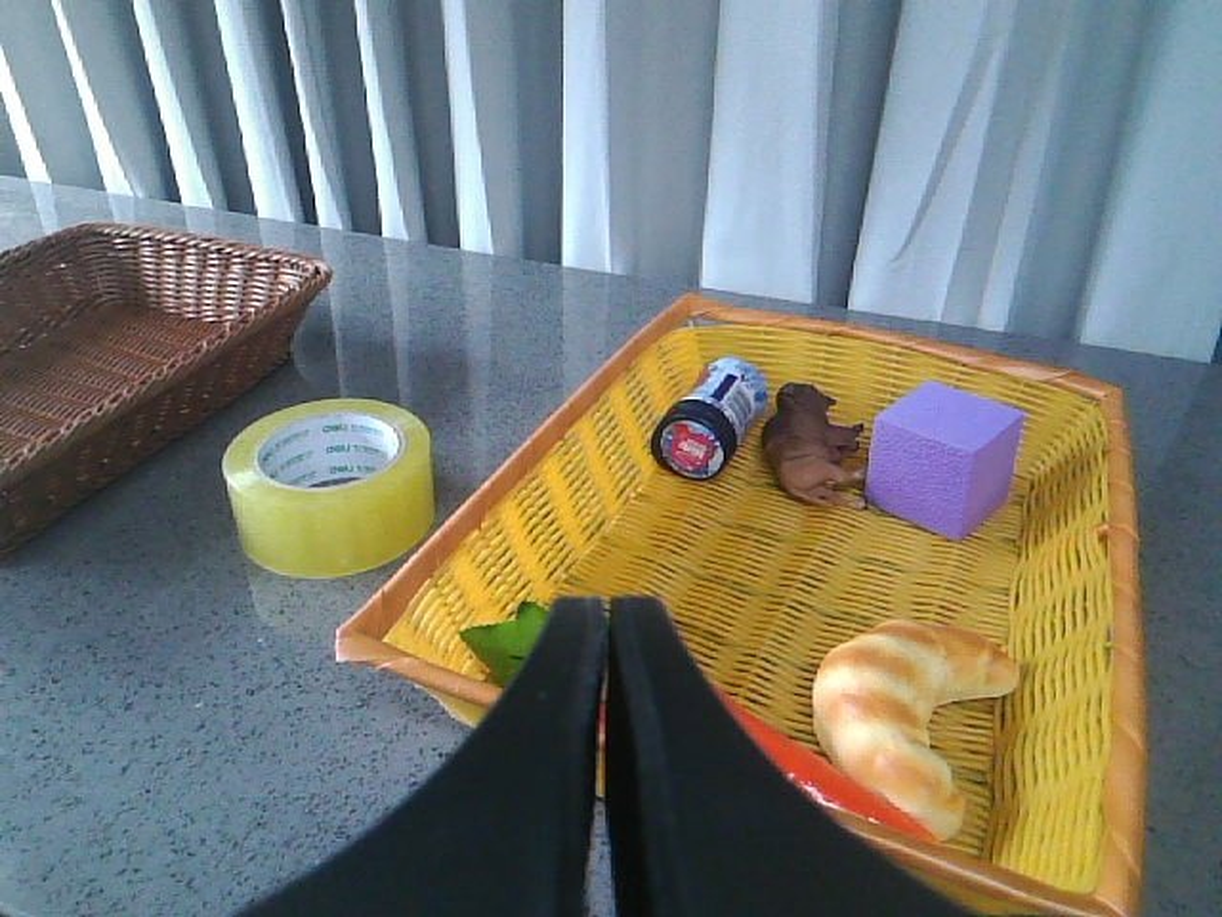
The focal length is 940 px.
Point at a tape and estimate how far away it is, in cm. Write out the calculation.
Position in the image: (333, 514)
Edges: (232, 508), (430, 468)
Span in pixels = √((430 − 232)² + (508 − 468)²) = 202 px
True span ≈ 10.7 cm
Depth = focal length × true span ÷ span in pixels = 940 × 10.7 ÷ 202 = 49.8 cm
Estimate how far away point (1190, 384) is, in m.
0.718
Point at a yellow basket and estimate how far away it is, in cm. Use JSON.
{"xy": [766, 577], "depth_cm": 51.1}
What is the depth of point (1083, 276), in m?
0.776
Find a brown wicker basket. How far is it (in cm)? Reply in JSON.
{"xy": [138, 329], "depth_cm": 73.4}
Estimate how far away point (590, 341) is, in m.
0.766
